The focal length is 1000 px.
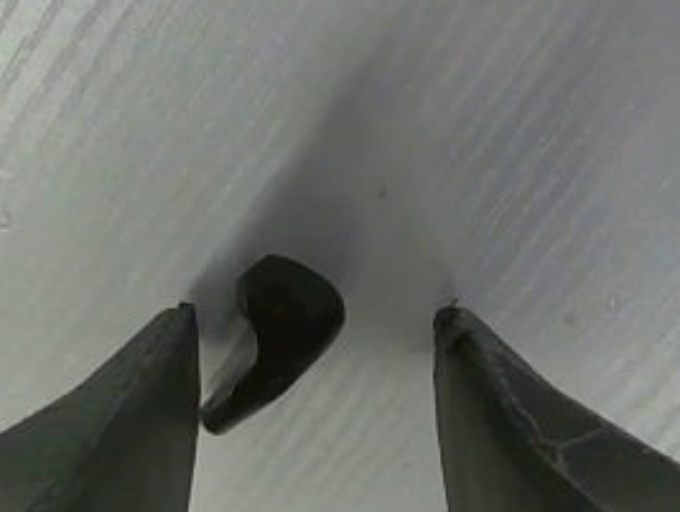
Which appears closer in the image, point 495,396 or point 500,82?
point 495,396

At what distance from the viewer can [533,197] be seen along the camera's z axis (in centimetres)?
14.3

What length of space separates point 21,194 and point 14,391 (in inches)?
1.32

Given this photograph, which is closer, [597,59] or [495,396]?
[495,396]

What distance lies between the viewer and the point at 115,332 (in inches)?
6.07

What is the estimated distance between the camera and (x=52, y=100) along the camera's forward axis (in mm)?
140

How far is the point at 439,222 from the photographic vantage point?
0.475 ft

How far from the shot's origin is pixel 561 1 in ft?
0.432

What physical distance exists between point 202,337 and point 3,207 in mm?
36

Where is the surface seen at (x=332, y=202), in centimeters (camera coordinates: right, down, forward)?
(-0.1, -0.8, 14.4)

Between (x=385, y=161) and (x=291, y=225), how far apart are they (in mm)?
17

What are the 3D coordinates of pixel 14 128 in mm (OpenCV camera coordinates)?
(-47, -18, 142)

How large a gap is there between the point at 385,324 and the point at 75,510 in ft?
0.265

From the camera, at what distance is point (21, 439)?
94 mm

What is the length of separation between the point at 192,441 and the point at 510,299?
51 millimetres

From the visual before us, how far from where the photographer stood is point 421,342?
0.153m

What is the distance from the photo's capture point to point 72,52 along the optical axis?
13.7cm

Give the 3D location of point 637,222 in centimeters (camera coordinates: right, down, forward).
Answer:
(4.3, -0.5, 14.3)

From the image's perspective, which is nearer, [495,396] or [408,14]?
[495,396]

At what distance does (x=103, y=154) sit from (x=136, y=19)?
0.020m

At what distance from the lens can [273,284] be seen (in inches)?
5.58
